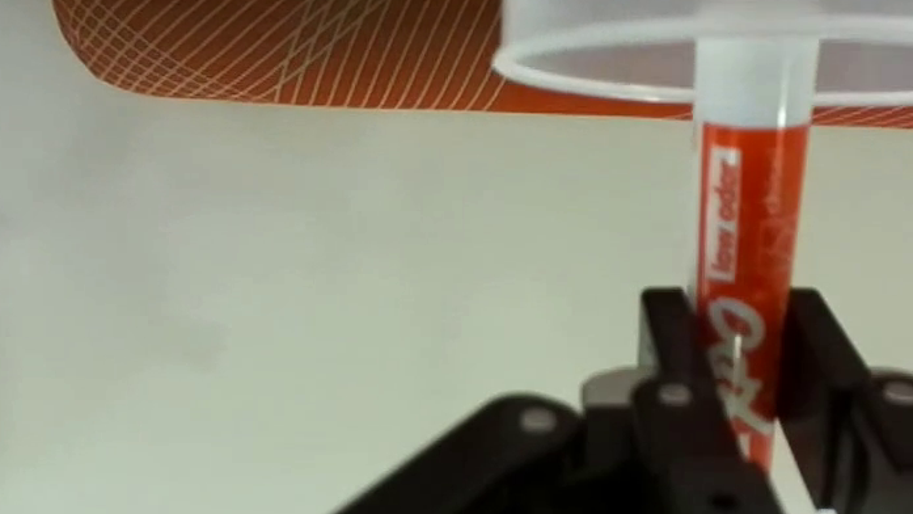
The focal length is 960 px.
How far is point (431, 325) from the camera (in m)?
1.013
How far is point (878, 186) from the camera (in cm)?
105.5
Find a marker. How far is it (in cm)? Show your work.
Pixel: (752, 211)
Edges: (696, 252), (793, 254)
Size in the image = sqrt((793 - 696)**2 + (254 - 252)**2) = 97 px
True size ~ 1.5 cm
Depth = focal length * true size / size in the image = 960 * 1.5 / 97 = 14.8 cm
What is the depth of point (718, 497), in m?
0.097
